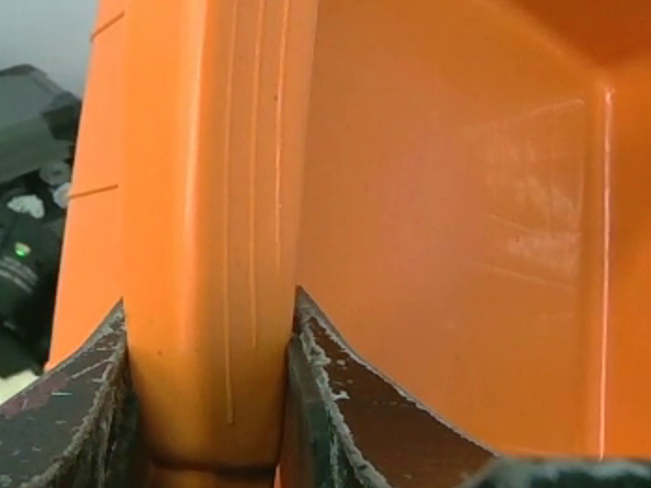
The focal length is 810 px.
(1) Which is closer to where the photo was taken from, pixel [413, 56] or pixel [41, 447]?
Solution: Pixel [41, 447]
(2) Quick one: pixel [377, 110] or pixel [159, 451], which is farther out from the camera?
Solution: Pixel [377, 110]
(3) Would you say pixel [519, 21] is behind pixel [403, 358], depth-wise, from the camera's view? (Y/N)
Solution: Y
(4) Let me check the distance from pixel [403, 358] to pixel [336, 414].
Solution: 186 millimetres
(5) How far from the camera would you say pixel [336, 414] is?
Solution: 87 millimetres
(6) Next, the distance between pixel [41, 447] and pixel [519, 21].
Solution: 316 millimetres
